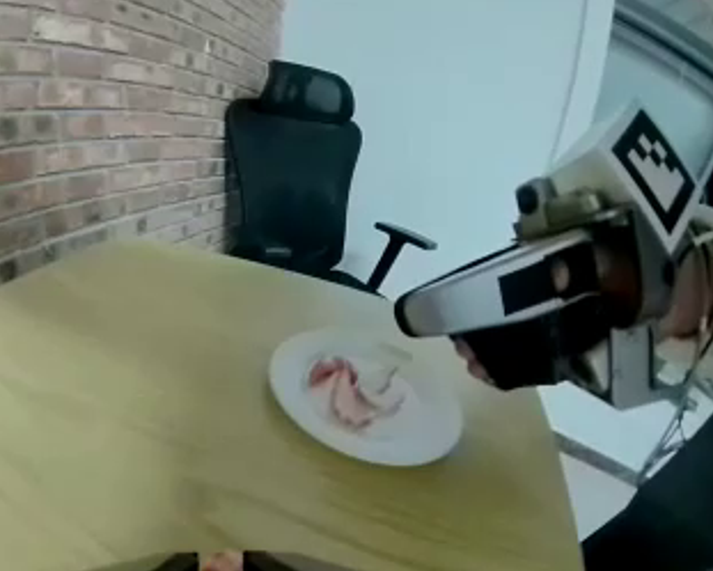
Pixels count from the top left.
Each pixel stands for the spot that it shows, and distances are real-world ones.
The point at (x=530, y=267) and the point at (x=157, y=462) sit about 22.2 centimetres from each other.
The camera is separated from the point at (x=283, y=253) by 84.5 centimetres.
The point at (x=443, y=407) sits 27.2 centimetres from the camera.
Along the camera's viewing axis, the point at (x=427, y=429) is 24.6 centimetres out.
